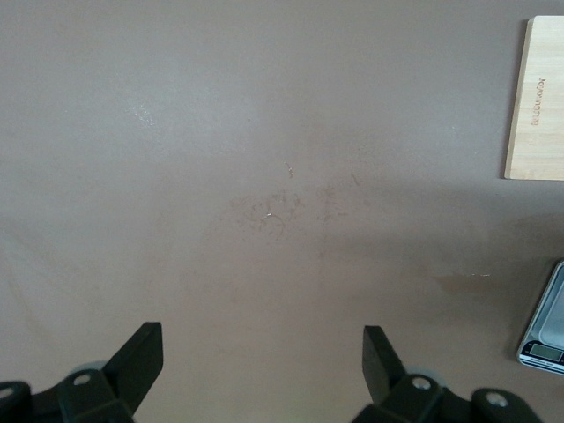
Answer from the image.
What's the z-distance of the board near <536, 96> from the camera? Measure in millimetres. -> 526 millimetres.
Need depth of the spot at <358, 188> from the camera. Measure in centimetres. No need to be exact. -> 57 centimetres.
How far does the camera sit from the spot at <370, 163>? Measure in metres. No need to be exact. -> 0.56 metres.
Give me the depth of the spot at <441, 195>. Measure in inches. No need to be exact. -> 22 inches.
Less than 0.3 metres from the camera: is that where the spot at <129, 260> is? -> No.
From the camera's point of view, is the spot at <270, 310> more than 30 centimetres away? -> Yes.
